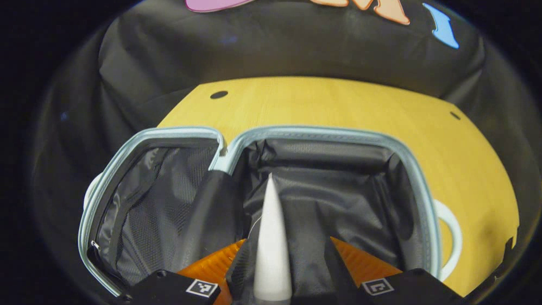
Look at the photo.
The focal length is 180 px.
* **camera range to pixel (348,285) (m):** 0.056
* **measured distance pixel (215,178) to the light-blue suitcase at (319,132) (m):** 0.132
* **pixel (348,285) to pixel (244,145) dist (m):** 0.192
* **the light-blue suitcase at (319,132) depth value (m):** 0.203
